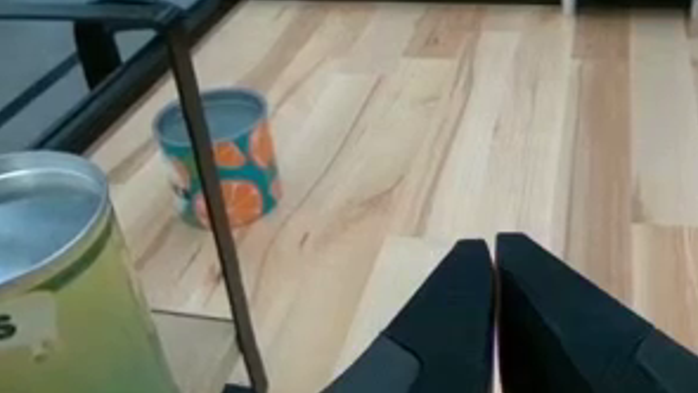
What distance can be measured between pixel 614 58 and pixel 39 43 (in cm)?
282.9

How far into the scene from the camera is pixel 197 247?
433mm

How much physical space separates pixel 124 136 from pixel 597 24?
14.77 inches

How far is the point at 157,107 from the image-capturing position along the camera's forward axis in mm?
567

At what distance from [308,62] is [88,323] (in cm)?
40.6

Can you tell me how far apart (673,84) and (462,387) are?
1.679 feet

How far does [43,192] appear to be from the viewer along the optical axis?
237 millimetres

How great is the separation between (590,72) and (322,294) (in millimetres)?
279

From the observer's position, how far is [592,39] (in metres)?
0.585

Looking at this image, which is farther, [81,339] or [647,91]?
[647,91]

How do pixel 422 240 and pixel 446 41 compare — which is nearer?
pixel 422 240

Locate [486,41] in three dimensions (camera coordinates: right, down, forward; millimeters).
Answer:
(110, -124, 600)

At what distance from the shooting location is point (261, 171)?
0.436 metres

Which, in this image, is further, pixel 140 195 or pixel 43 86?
pixel 43 86

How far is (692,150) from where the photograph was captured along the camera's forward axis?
45.3 cm

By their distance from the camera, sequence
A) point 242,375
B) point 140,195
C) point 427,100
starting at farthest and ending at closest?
point 427,100 → point 140,195 → point 242,375

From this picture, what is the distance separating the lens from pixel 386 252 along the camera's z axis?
1.351 feet

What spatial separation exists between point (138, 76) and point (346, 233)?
0.249 metres

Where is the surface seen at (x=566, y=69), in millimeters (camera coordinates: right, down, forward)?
(161, -93, 550)

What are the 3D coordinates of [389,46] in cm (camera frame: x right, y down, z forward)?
(3.3, -12.1, 61.0)

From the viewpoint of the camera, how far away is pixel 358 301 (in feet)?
1.262

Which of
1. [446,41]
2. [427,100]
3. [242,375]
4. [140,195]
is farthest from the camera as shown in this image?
[446,41]

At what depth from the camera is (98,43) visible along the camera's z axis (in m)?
0.638
